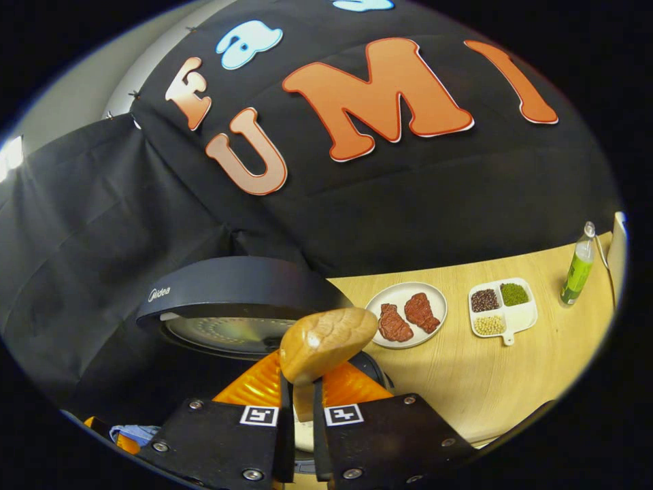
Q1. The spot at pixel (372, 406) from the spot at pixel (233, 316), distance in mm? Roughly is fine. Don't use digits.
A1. ninety-seven millimetres

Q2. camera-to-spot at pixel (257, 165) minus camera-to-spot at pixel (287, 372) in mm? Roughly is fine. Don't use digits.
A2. five hundred fifty-two millimetres

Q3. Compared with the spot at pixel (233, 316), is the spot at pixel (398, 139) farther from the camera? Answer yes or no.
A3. yes

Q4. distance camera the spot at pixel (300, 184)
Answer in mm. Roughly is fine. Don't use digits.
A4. six hundred nineteen millimetres

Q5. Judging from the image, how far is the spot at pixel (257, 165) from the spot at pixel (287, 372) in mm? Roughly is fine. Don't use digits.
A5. six hundred ninety-one millimetres

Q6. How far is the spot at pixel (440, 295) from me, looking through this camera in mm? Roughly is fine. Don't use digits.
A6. four hundred sixty-eight millimetres

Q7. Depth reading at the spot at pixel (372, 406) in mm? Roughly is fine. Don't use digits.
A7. sixty-four millimetres

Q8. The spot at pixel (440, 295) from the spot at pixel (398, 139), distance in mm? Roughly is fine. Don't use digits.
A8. four hundred nineteen millimetres

